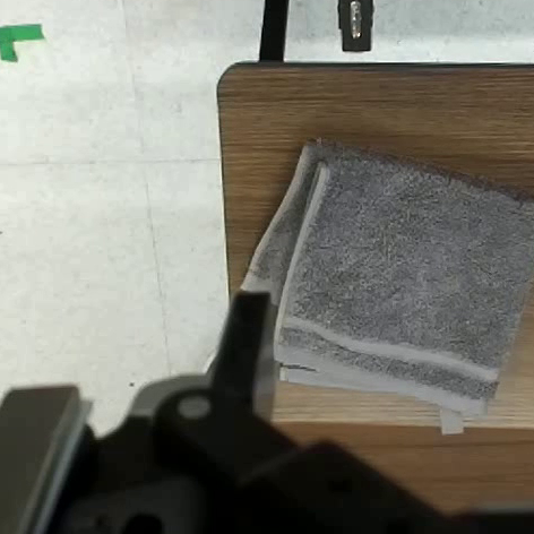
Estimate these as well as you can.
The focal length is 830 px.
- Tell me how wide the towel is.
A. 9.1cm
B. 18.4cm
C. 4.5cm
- B
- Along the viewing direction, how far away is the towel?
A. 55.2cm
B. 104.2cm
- A
